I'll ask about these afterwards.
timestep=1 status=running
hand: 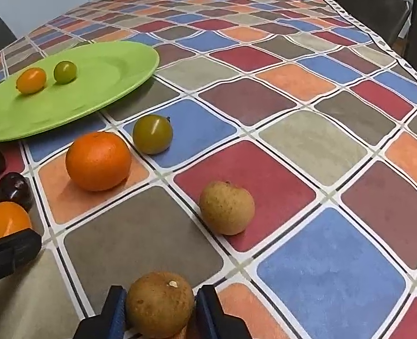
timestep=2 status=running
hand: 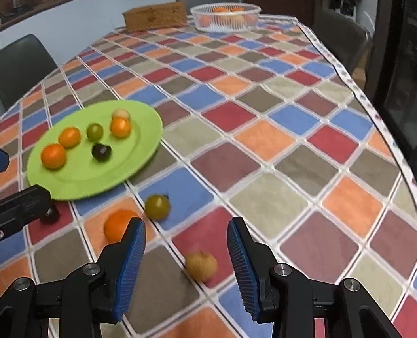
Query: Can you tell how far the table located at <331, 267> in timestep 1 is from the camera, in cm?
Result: Looks like 13.5 centimeters.
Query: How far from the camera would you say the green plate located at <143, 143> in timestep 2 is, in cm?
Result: The depth is 32.2 centimeters.
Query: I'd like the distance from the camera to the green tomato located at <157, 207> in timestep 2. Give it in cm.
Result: I'd say 24.0 centimeters.
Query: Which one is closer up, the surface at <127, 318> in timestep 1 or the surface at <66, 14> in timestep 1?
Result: That's the surface at <127, 318> in timestep 1.
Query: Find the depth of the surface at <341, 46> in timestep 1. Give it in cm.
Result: Approximately 40.2 centimeters.
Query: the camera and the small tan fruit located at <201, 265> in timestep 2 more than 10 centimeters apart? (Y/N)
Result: Y.
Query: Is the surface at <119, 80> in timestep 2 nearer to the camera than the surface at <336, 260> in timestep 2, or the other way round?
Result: Going with the surface at <336, 260> in timestep 2.
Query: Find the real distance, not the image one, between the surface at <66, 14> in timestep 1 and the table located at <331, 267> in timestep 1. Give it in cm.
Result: Close to 100.1 centimeters.
